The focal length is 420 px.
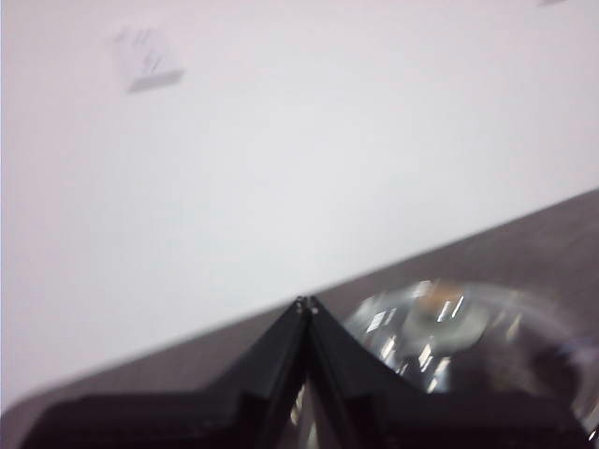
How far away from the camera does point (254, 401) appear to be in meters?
0.07

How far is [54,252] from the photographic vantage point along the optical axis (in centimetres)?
70.8

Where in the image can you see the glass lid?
(440, 338)

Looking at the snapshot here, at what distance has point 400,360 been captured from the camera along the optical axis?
0.47 metres

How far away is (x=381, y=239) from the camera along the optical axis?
913mm

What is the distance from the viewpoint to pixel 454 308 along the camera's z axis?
36.5cm

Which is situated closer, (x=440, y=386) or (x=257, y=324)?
(x=440, y=386)

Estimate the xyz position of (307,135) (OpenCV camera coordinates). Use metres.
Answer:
(0.002, -0.172, 0.813)

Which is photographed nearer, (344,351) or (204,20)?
(344,351)

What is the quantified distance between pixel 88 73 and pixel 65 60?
0.126 feet

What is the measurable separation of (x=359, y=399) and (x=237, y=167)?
74.4 centimetres

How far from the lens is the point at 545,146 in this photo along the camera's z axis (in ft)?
3.23

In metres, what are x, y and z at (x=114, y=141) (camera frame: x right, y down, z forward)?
(-0.322, -0.140, 0.717)

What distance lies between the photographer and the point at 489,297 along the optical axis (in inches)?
18.16

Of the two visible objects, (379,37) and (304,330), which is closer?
(304,330)

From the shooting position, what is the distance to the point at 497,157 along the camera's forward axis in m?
0.95

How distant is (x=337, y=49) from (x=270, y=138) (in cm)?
21.1

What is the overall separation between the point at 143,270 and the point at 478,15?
2.679ft
